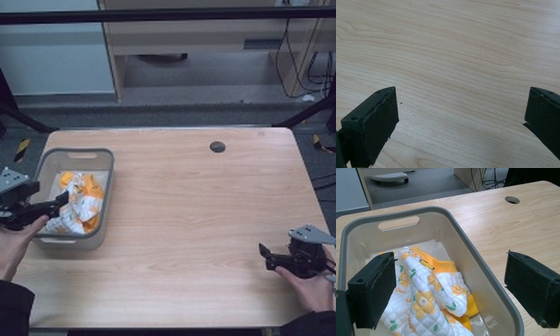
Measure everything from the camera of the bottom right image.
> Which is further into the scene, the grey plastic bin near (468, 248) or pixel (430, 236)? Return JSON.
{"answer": "pixel (430, 236)"}
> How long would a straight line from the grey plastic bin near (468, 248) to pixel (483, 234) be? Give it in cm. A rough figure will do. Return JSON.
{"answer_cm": 17}
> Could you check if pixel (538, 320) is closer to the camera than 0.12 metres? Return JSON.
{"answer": true}
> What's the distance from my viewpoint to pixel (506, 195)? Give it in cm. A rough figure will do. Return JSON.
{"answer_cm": 55}
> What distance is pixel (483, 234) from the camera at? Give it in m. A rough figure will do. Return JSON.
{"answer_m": 0.40}
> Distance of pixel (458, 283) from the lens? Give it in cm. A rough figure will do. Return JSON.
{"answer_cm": 26}
